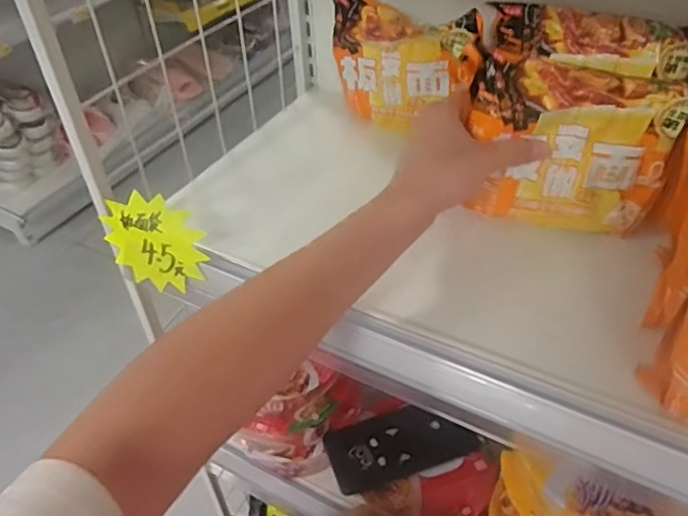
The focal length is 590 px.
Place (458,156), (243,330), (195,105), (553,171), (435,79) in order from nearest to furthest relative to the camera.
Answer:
(243,330)
(458,156)
(553,171)
(435,79)
(195,105)

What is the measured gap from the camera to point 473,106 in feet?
1.407

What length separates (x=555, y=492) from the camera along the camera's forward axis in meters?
0.419

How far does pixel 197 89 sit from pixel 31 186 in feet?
2.469

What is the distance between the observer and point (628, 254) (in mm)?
475

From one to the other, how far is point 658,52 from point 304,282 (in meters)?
0.353

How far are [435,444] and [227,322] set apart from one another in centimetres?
39.7

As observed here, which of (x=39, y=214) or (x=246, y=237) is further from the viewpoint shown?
(x=39, y=214)

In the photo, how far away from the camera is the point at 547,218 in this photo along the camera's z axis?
473mm

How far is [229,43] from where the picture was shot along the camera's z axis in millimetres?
2391

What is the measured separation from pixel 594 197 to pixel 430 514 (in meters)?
0.363

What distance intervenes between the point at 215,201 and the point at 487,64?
269 millimetres

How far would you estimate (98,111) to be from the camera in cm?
203.7

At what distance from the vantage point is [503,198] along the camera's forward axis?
0.454 meters

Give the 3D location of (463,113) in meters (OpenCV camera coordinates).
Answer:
(0.088, -0.106, 0.430)

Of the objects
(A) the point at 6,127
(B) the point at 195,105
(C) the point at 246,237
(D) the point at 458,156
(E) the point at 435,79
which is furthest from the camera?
(B) the point at 195,105

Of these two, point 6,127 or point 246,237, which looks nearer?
point 246,237

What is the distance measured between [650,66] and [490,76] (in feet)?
0.528

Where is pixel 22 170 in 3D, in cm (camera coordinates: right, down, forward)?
(-100.9, -27.5, 184.5)

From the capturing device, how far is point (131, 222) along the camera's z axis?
1.614ft

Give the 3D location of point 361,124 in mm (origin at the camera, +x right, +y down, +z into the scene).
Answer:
(19, -145, 637)

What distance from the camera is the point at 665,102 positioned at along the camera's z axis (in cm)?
41.1

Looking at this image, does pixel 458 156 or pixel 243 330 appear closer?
pixel 243 330
